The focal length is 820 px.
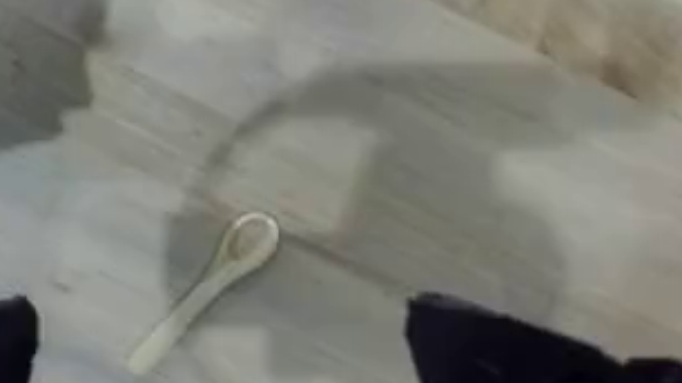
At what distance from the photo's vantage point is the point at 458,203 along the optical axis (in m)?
0.423

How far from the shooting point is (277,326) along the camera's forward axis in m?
0.424

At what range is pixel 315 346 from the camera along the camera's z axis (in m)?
0.426

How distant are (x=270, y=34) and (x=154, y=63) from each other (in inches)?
2.34

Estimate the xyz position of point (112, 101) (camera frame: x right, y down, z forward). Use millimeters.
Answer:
(-116, -46, 407)

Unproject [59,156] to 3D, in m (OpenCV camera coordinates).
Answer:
(-0.145, -0.019, 0.408)

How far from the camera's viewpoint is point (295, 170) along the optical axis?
41.6 cm

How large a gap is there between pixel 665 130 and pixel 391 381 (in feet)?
0.595

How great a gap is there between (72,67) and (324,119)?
0.130m

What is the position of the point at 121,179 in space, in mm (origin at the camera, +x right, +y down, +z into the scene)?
(-113, -7, 411)

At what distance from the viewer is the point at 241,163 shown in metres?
0.414

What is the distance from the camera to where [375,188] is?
0.420 m

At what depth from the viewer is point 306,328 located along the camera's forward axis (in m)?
0.425

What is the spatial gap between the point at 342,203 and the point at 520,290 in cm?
10.0

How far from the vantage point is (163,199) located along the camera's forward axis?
16.28 inches

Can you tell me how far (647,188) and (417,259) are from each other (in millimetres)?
115

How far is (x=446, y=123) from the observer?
41.9 centimetres

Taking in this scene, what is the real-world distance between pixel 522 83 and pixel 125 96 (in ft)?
0.640
